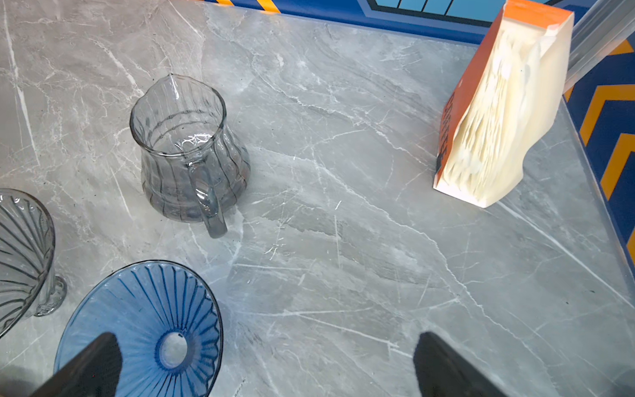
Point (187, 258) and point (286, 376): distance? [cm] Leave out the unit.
12.8

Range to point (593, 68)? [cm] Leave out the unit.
48.2

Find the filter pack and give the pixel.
(504, 110)

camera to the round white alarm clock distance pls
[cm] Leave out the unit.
round white alarm clock not visible

